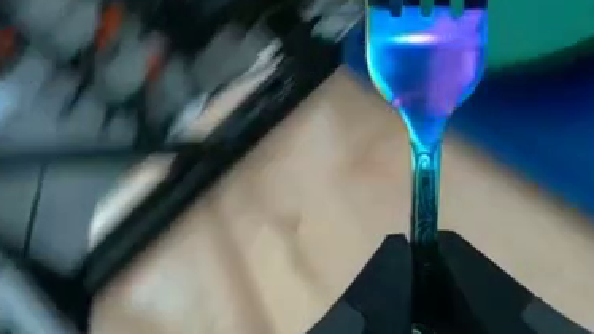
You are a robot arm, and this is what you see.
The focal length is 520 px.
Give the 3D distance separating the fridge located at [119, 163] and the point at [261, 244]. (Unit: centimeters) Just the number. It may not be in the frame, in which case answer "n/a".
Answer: n/a
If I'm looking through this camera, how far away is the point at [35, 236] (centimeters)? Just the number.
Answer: 56.8
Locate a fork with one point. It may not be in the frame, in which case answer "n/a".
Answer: [426, 53]
